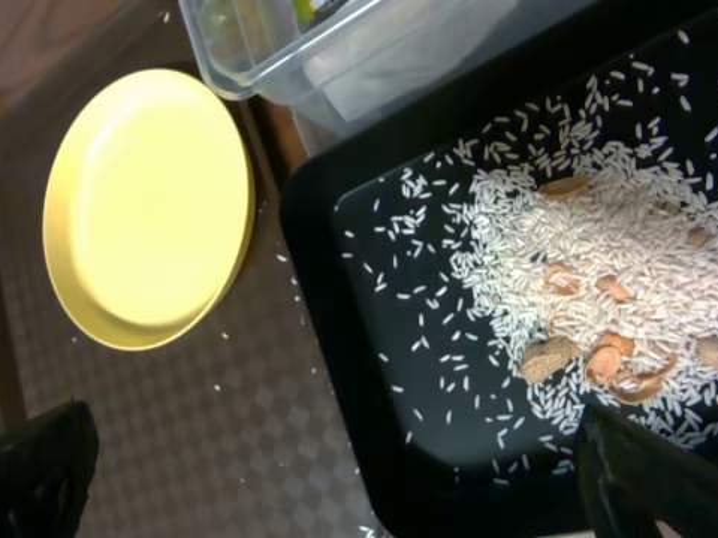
Work out how far the surface at (195, 290) is from the camera's viewpoint. A rough figure will do. Write numbers in words.
Answer: Three hundred four millimetres
For the log: distance between the surface at (655, 374) and the surface at (563, 235)? A rough figure will do. Write numbers in words.
Answer: Sixty-nine millimetres
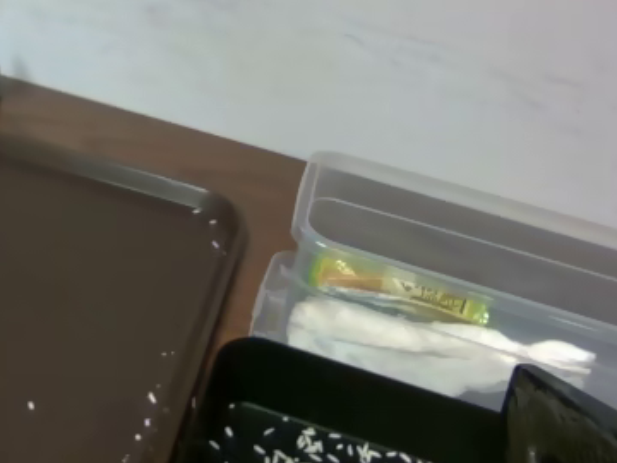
Work out how far the surface at (568, 162) is from the camera's viewpoint. A rough figure will do. Write numbers in words.
Answer: Five hundred eighty-eight millimetres
For the log: distance between the surface at (568, 162) and the surface at (283, 287)? A rough figure will do. Write numbers in words.
Answer: Three hundred forty-six millimetres
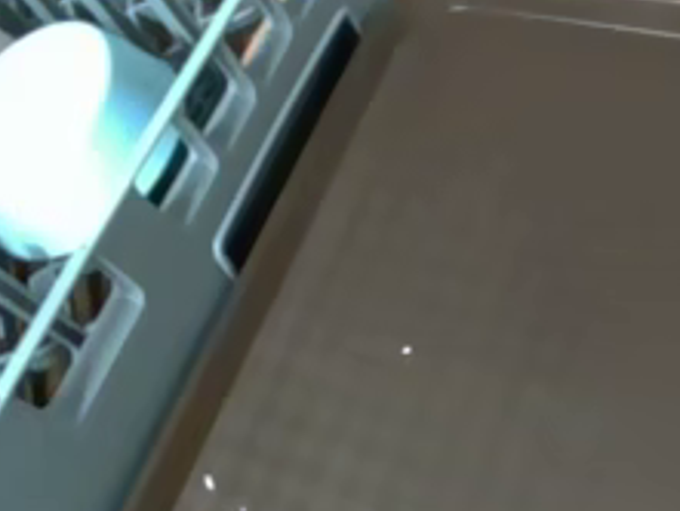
Work out how far the surface at (543, 469) is from the camera's viewpoint. A rough figure will do. Write numbers in words.
Answer: Four hundred four millimetres
For the log: distance between the surface at (675, 232) and the surface at (152, 81)? A rough figure will do. Write numbers in words.
Answer: Two hundred forty-eight millimetres
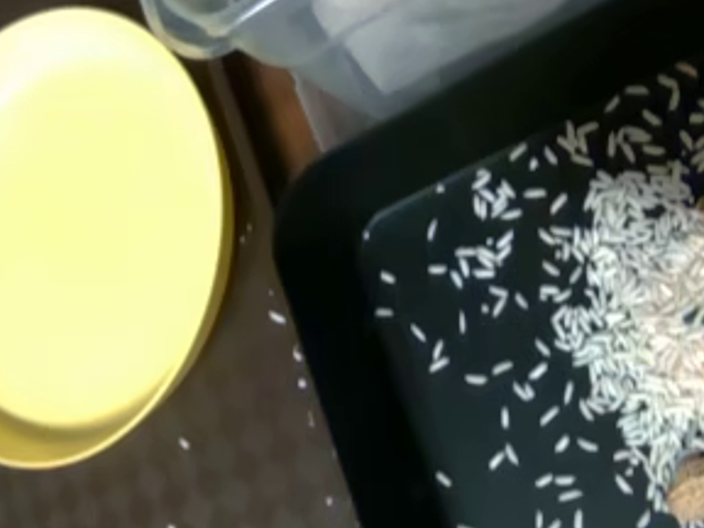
Work out how far the surface at (695, 399) is from the camera's viewpoint. A rough figure will do. Write numbers in words.
Answer: Two hundred nineteen millimetres
For the log: distance between the surface at (595, 248) and the surface at (585, 15)? A rough figure will do. Write numbers in words.
Answer: Sixty-six millimetres
